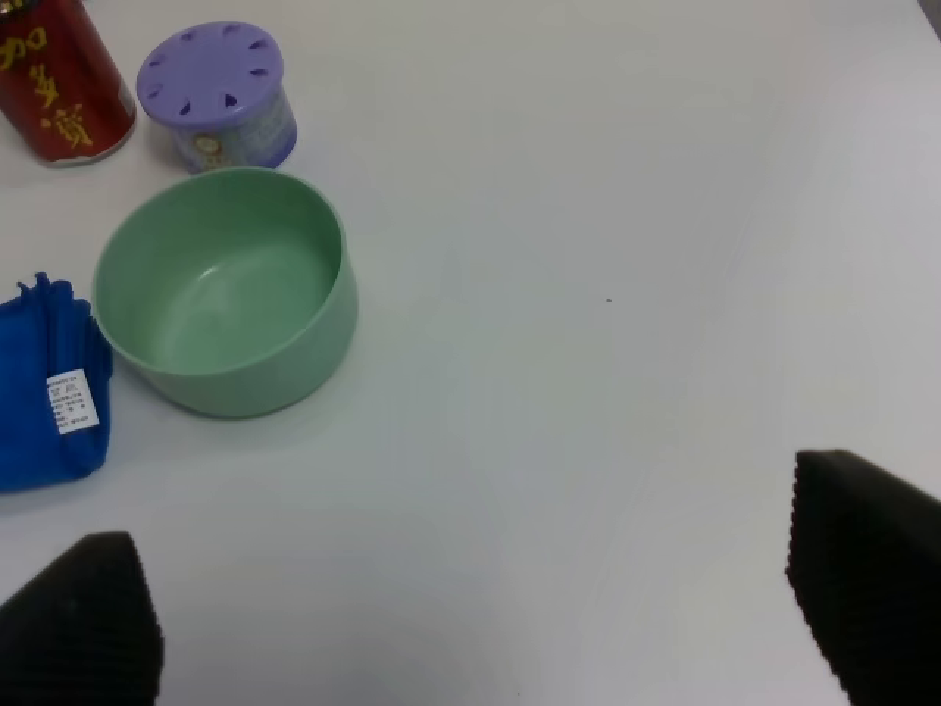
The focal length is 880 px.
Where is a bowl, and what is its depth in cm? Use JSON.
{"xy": [228, 291], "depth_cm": 46.9}
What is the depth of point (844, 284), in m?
0.442
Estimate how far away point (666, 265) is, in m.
0.462
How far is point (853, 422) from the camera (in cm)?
39.8
